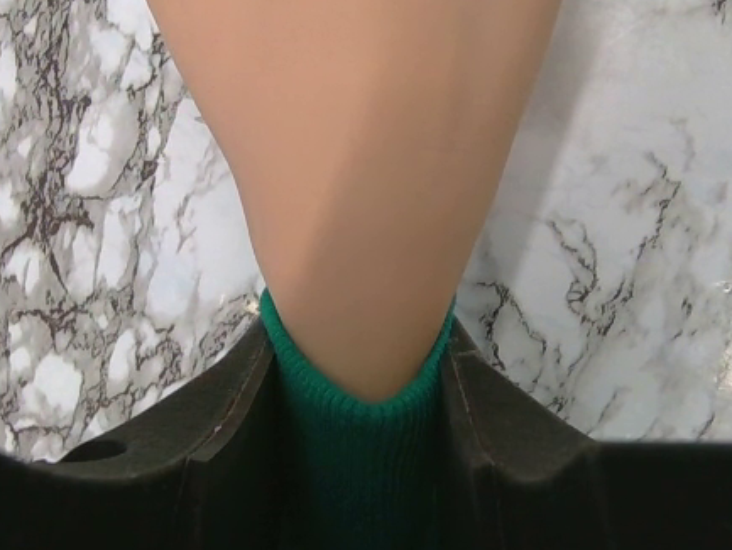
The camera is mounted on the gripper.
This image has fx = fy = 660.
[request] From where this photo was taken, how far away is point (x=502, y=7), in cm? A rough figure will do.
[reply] 11
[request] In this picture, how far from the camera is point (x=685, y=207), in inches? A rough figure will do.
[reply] 7
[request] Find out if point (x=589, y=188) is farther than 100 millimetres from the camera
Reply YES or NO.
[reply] YES
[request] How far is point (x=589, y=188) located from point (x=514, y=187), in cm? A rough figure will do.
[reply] 2
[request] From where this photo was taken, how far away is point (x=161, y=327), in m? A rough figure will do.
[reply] 0.23
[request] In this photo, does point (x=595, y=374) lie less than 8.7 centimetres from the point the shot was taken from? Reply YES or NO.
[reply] NO
